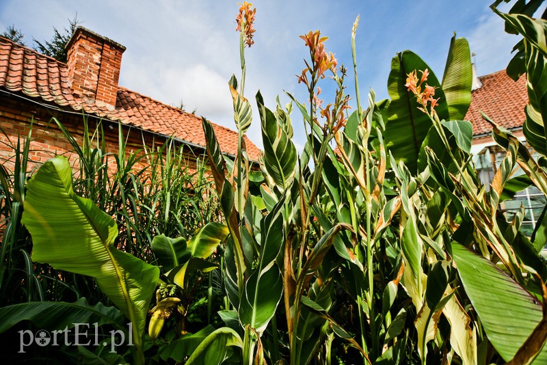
<question>What's the as-the-crow-flies distance from the brick chimney at (94, 66) to the chimney cap at (94, 36)? A rough figure will do. Tell me briefly.</question>
<answer>Straight-line distance, the brick chimney at (94, 66) to the chimney cap at (94, 36): 0.5 m.</answer>
<question>Where along the depth axis is the broad banana-like leaf at (85, 242), counting from the camera? A rough figure will do. Tell me briefly.</question>
<answer>The distance from the camera to the broad banana-like leaf at (85, 242) is 1.3 m.</answer>
<question>Depth to the brick chimney at (94, 66), please. A rough figure will do. Tell me briefly.</question>
<answer>In camera coordinates, the brick chimney at (94, 66) has a depth of 4.8 m.</answer>
<question>If you measured from the camera, how much farther would the chimney cap at (94, 36) be than pixel (98, 224)? A rough figure will do. Tell me briefly.</question>
<answer>The front-to-back separation from pixel (98, 224) back to the chimney cap at (94, 36) is 3.6 m.</answer>
<question>Pixel (94, 78) — depth? A rough figure will do. Tell me briefly.</question>
<answer>From where the picture was taken, pixel (94, 78) is about 4.8 m away.</answer>
<question>how far apart pixel (90, 80) and the broad banana-like leaf at (85, 242)
A rough figure will do. Tell me briefly.</question>
<answer>Straight-line distance, pixel (90, 80) to the broad banana-like leaf at (85, 242): 4.2 m.</answer>
<question>Distance, pixel (94, 78) to pixel (178, 247)? A rough figure will do. Tell me briefly.</question>
<answer>Measured in 3D, the distance from pixel (94, 78) to pixel (178, 247) is 4.3 m.</answer>
<question>Pixel (178, 247) is how far from the camera? A rough figure will do. Tell me briefly.</question>
<answer>The distance from the camera to pixel (178, 247) is 1.6 m.</answer>
